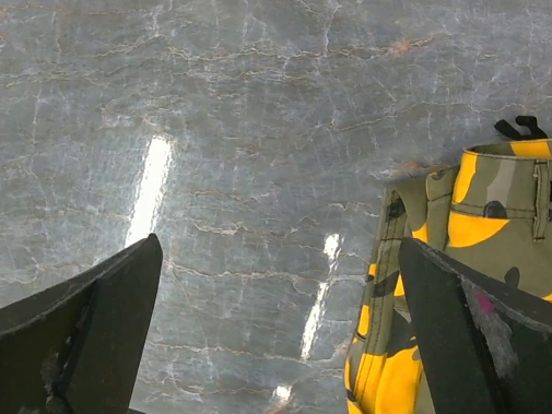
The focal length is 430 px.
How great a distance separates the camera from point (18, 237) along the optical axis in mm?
388

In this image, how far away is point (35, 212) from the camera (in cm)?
38.5

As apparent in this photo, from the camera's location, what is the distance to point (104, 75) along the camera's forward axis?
1.213 ft

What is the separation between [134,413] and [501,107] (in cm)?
41.8

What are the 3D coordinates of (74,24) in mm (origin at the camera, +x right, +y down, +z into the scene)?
(-176, -160, 368)

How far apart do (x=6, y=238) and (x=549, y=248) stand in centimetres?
45.2

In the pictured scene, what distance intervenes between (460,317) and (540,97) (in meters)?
0.320

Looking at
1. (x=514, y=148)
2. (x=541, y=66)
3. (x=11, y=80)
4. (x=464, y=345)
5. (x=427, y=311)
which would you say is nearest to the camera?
(x=464, y=345)

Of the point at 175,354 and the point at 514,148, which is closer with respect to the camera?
the point at 514,148

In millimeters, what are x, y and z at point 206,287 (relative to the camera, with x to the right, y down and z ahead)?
(-61, 70, 378)

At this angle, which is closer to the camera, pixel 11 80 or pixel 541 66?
pixel 541 66

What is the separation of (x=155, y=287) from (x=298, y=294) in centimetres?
23.8

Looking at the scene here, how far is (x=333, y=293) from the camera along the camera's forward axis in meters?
0.369

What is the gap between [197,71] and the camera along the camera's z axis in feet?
1.191

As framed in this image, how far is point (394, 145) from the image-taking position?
13.97 inches

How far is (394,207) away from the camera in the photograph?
0.356 m

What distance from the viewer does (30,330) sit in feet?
0.251

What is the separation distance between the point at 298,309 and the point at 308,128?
0.511 ft

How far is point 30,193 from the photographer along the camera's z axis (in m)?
0.384

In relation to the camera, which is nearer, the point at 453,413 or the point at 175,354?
the point at 453,413

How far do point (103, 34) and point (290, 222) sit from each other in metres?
0.231

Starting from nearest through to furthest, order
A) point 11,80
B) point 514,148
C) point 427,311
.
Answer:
1. point 427,311
2. point 514,148
3. point 11,80

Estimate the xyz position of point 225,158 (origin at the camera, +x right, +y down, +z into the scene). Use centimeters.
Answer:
(-4.3, -4.1, 36.7)
